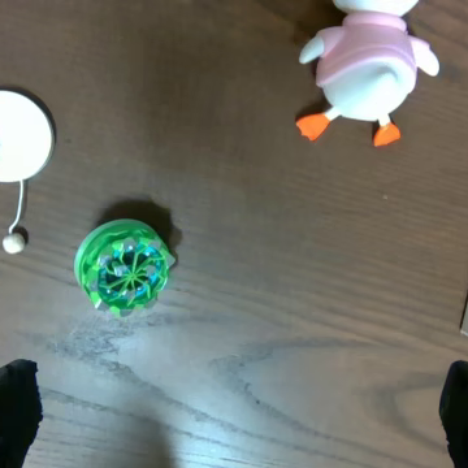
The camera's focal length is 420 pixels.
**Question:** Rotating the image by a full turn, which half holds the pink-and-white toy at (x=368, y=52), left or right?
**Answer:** right

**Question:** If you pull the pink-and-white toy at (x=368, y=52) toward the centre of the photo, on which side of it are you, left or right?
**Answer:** left

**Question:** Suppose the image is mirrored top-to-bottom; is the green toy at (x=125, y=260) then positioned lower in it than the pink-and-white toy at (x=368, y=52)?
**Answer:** no

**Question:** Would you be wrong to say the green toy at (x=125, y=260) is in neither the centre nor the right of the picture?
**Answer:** no

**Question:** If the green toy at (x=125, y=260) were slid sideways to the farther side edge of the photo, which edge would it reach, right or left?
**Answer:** right

